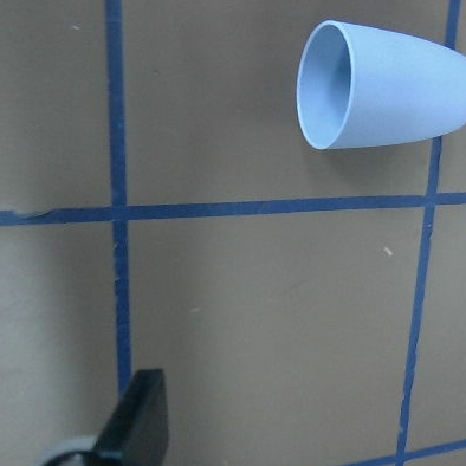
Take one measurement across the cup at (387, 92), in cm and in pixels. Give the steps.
Physical size ≈ 6.9 cm
Endpoints: (387, 31), (387, 144)
Size in pixels = 144 - 31 = 113 px
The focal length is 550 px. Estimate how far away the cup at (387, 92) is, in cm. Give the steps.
Depth = focal length * physical size / size in pixels = 550 * 6.9 / 113 = 33.6 cm
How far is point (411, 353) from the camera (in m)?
0.480
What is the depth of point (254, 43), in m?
0.368
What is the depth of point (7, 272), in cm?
35.6
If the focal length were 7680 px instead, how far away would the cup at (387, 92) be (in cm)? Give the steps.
Depth = focal length * physical size / size in pixels = 7680 * 6.9 / 113 = 469.0 cm
